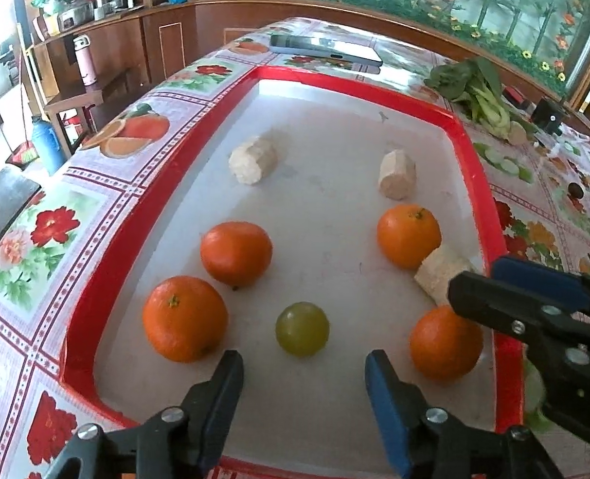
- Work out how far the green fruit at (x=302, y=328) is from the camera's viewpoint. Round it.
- about 11 centimetres
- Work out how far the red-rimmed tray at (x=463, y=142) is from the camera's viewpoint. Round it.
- about 23 centimetres
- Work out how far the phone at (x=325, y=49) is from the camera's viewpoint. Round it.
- about 37 centimetres
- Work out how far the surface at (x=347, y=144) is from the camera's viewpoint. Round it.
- about 23 centimetres
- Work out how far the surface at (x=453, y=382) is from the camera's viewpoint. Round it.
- about 12 centimetres
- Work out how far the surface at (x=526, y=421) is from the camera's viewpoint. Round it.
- about 11 centimetres
